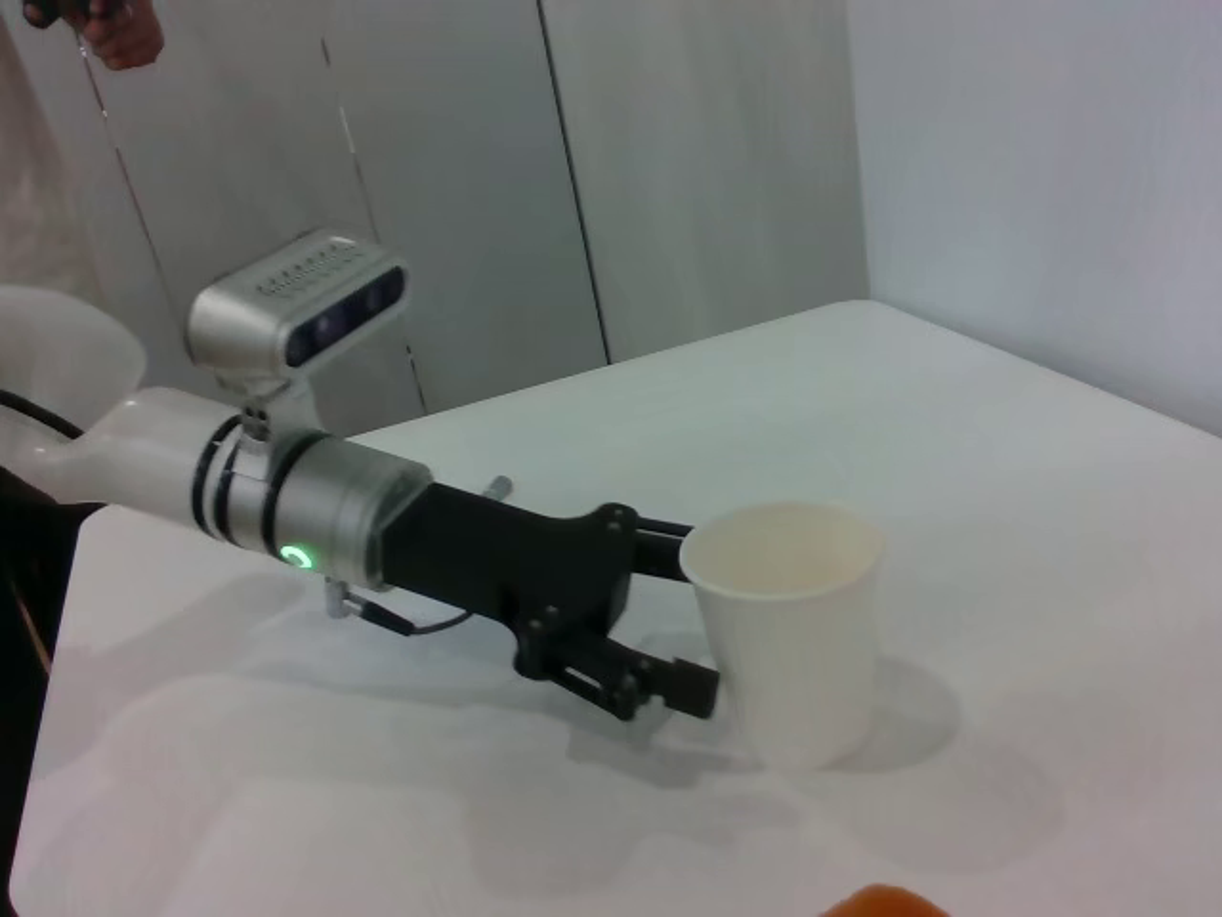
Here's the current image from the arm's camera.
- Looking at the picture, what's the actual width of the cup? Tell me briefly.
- Close to 6.0cm.
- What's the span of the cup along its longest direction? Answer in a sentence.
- It's about 10.1cm long.
